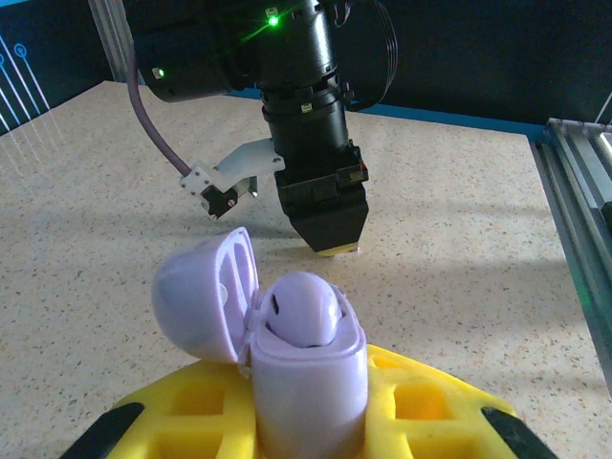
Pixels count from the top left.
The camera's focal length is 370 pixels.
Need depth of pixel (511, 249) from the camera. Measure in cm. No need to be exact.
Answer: 35
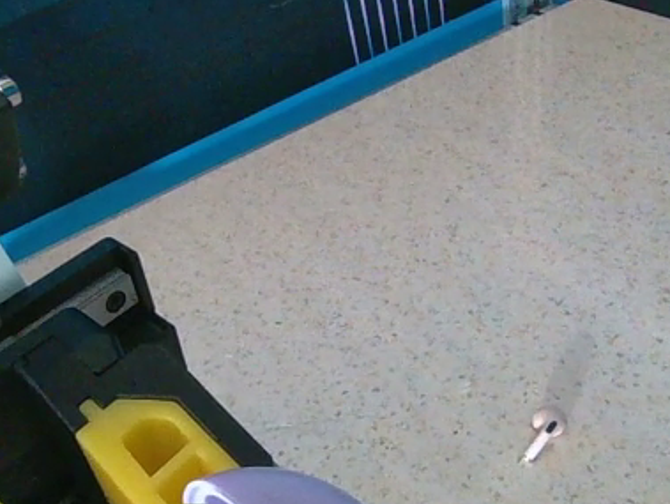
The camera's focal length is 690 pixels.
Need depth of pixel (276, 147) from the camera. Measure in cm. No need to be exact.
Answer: 65
